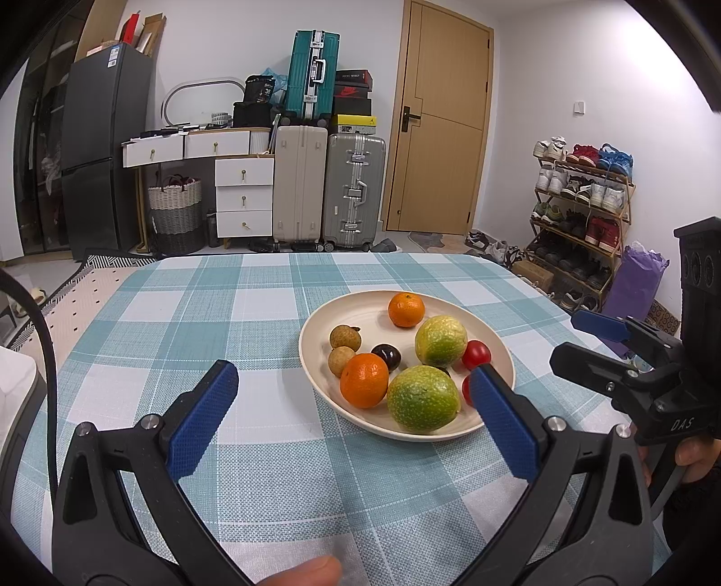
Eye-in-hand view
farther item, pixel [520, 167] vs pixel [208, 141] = pixel [520, 167]
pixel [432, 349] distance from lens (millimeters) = 224
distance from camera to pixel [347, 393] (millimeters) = 187
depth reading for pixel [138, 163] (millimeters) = 1144
